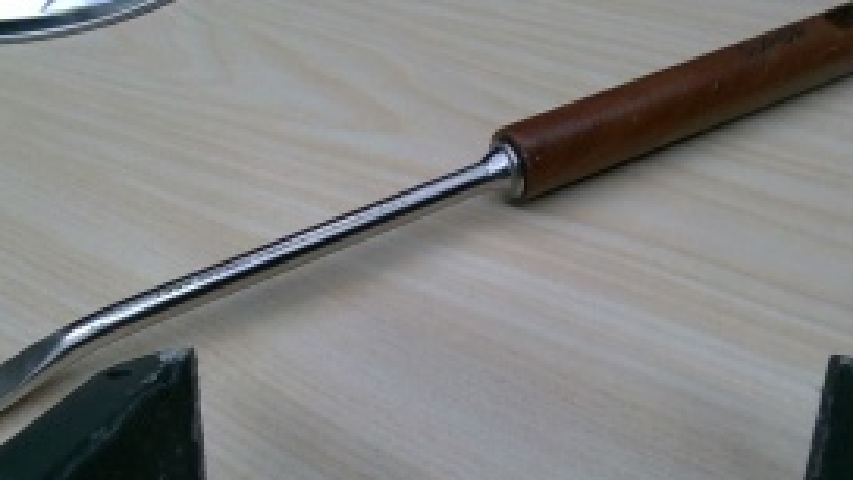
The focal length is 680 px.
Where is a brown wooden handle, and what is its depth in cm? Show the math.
Position in the image: (600, 130)
Endpoints: (693, 60), (718, 124)
Apparent size = sqrt((718 - 693)^2 + (124 - 60)^2) = 69 px
Actual size ≈ 1.7 cm
Distance = focal length * actual size / apparent size = 680 * 1.7 / 69 = 16.8 cm
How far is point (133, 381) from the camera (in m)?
0.077
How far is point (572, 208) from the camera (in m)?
0.164
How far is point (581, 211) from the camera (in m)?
0.163
